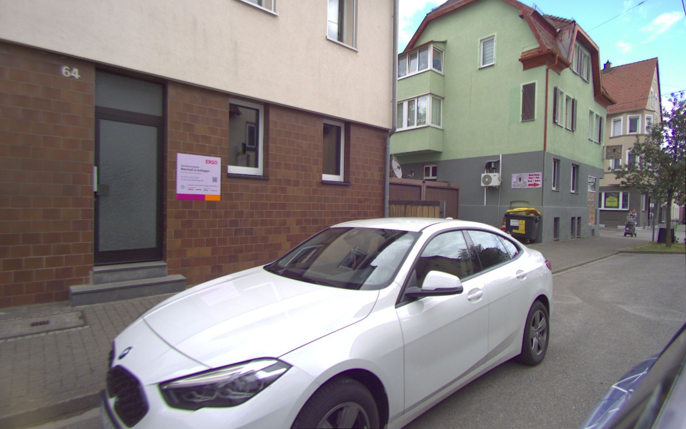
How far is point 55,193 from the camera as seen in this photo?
457cm

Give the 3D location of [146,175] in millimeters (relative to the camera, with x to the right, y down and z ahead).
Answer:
(-2969, -518, 5486)

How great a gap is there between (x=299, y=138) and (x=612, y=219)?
35131 millimetres

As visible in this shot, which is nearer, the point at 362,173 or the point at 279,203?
the point at 279,203

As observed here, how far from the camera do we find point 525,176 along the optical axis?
1608 centimetres

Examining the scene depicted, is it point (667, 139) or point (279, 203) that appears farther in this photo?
point (667, 139)

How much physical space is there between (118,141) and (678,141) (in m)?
21.2

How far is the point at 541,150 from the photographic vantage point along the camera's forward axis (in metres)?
15.6

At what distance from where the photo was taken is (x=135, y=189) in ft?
17.7

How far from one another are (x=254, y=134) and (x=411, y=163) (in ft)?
49.6

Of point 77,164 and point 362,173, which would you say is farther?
point 362,173

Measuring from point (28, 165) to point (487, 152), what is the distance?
56.7ft

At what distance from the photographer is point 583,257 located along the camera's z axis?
11513 millimetres

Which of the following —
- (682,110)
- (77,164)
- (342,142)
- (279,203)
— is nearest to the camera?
(77,164)

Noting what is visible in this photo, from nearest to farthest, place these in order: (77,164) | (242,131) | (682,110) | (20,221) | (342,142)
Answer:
(20,221)
(77,164)
(242,131)
(342,142)
(682,110)

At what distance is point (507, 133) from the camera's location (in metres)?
16.7

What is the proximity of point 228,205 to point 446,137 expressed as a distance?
15600 millimetres

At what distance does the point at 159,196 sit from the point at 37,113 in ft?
5.82

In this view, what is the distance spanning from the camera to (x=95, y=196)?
5050 millimetres

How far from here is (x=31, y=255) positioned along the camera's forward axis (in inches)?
174

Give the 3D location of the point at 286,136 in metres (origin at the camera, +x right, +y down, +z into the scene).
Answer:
(-1.01, -1.37, 6.81)

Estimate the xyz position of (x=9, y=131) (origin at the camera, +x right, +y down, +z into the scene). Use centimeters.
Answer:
(-396, -92, 426)

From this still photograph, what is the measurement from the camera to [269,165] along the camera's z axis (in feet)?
21.7
